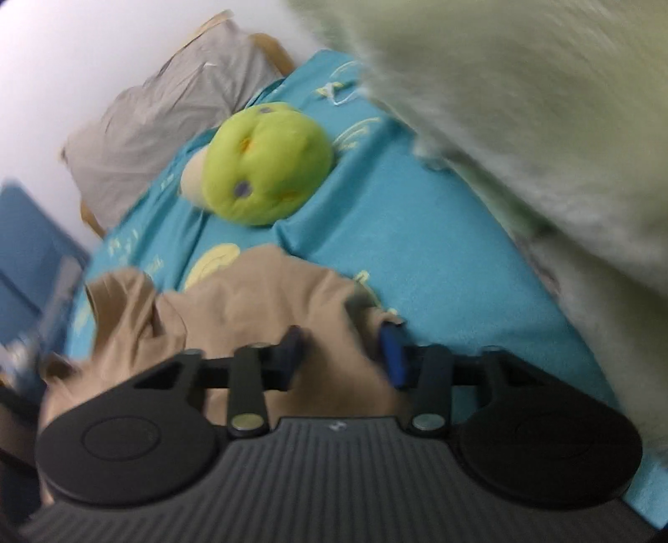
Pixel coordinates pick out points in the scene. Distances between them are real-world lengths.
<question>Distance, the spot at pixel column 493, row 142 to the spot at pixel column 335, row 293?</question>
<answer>4.1 inches</answer>
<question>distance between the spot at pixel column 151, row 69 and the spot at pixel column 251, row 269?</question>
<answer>40.3 inches</answer>
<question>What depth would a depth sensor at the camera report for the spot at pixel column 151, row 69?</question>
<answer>29.6 inches</answer>
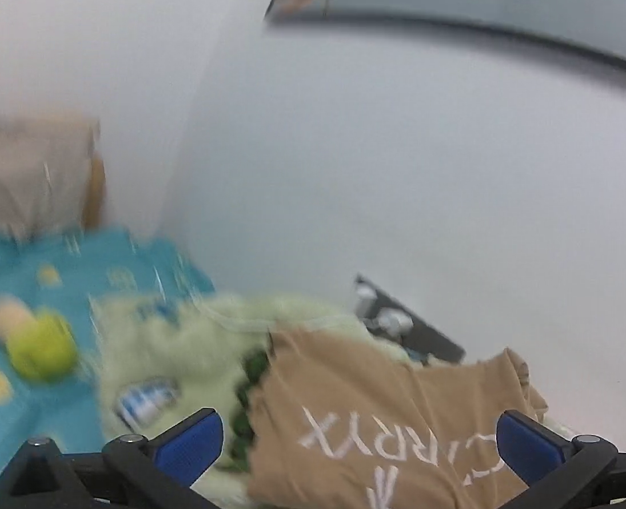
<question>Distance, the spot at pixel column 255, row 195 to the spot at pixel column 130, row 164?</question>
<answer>23.5 inches</answer>
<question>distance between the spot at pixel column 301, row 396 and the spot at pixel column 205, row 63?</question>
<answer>52.6 inches</answer>
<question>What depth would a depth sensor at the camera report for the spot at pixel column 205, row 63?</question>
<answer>54.2 inches</answer>
